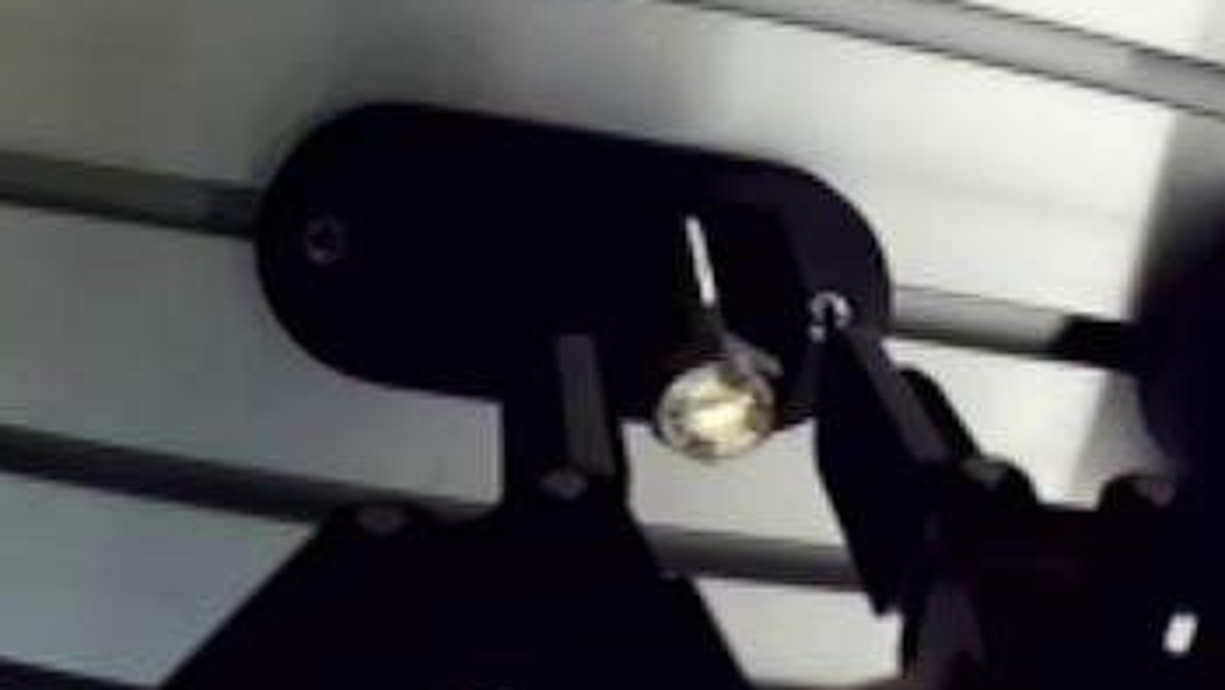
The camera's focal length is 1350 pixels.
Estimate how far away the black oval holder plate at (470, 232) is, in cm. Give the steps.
Real span ≈ 10.4 cm
Edge pixels: (257, 222), (882, 322)
Apparent span = sqrt((882 - 257)^2 + (322 - 222)^2) = 633 px
Depth = focal length * real span / apparent span = 1350 * 10.4 / 633 = 22.2 cm
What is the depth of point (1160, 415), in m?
0.224
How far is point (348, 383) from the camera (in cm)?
22.8
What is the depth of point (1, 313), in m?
0.225
